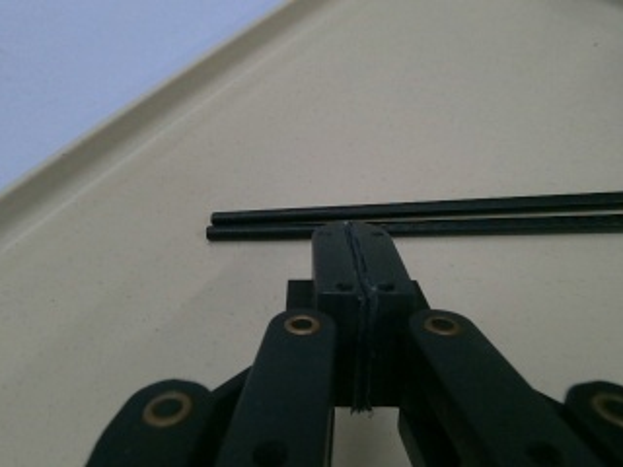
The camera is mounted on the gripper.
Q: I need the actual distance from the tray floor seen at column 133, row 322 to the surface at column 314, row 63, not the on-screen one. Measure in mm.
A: 127
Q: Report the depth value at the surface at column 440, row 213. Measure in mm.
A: 147
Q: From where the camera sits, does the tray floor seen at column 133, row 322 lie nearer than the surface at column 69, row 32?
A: Yep.
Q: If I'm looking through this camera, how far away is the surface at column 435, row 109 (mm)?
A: 171
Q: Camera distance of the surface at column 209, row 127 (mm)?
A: 164
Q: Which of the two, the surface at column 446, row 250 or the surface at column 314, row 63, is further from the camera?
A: surface at column 314, row 63
